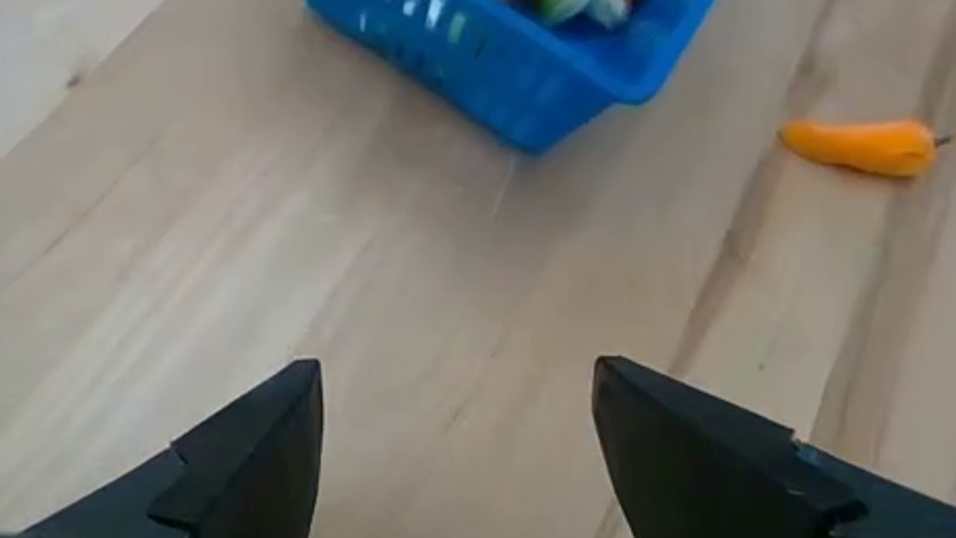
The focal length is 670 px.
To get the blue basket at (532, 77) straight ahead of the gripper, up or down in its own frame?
up

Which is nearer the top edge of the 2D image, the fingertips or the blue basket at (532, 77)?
the blue basket at (532, 77)

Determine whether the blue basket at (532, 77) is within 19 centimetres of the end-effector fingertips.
yes

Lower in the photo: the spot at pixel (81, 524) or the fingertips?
the spot at pixel (81, 524)

